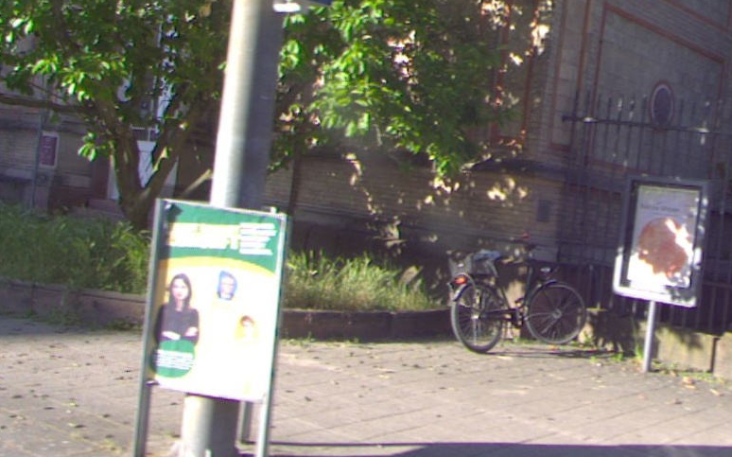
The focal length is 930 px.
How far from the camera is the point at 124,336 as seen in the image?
8.12 metres

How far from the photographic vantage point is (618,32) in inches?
426

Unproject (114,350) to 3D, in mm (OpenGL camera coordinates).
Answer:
(-1841, -895, -7610)

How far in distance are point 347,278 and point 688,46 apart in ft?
19.0

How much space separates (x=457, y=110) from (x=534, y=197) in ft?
6.24

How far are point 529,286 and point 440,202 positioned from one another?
6.30ft

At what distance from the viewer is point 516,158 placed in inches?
395

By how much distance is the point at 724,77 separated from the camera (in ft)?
41.5

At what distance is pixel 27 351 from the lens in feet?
24.1

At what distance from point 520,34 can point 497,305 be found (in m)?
3.15

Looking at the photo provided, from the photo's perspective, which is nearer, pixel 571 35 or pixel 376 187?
pixel 571 35

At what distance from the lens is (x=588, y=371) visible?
8.22 meters

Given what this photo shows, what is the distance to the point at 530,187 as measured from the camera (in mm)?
9844

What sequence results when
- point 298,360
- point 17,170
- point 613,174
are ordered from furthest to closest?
point 17,170 → point 613,174 → point 298,360

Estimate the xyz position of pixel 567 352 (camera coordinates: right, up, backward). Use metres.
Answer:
(2.00, -1.18, -9.07)

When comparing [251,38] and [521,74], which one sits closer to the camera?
[251,38]

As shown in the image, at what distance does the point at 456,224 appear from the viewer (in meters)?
10.7

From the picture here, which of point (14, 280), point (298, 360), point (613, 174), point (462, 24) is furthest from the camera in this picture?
point (613, 174)

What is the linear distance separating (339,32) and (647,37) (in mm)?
5069

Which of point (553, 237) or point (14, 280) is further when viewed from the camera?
point (553, 237)

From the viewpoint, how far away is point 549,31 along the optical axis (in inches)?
388

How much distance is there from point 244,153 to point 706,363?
18.7 ft

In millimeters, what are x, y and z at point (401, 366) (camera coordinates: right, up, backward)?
(313, -1094, -7763)
